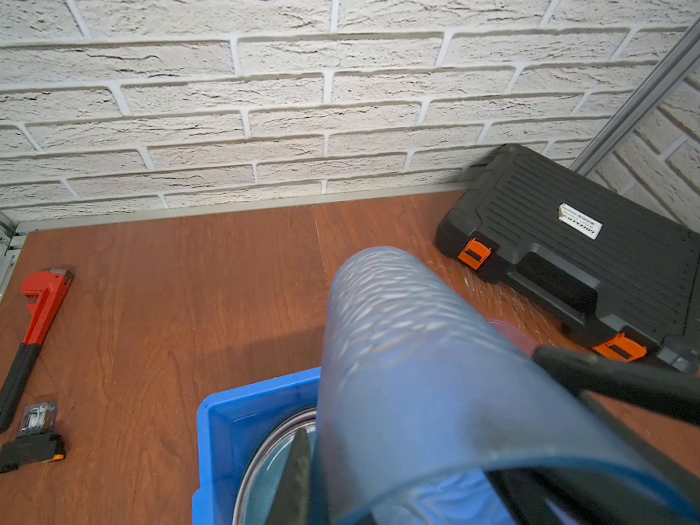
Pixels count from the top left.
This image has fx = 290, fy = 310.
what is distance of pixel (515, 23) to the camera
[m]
About 0.471m.
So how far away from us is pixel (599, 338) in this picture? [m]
About 0.463m.
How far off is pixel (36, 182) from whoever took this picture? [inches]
About 18.0in.
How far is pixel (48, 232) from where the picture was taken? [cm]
About 47.8cm.
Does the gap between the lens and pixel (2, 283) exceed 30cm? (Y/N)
Y.
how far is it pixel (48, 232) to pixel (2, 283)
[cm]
About 10.4cm.
